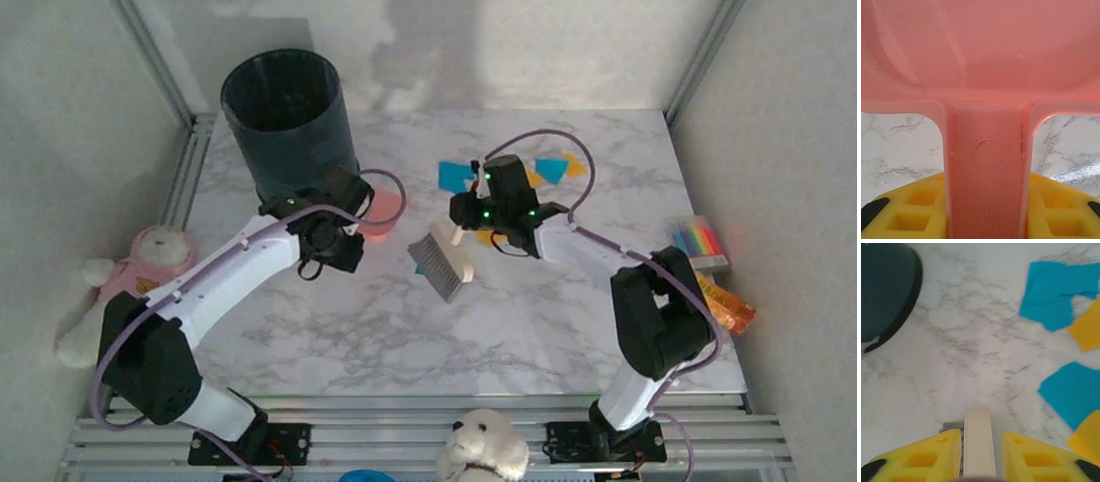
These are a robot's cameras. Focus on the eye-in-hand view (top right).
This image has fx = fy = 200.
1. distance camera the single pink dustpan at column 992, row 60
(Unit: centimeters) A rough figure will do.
It's about 9 cm away.
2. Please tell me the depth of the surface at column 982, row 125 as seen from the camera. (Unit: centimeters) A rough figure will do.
Depth: 5 cm.
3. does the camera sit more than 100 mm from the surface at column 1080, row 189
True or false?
true
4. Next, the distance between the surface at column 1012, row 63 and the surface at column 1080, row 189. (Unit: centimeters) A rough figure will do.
It comes to 20 cm.
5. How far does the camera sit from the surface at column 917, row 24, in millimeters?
I'd estimate 87 mm.
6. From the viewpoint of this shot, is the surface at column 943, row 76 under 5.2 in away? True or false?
true
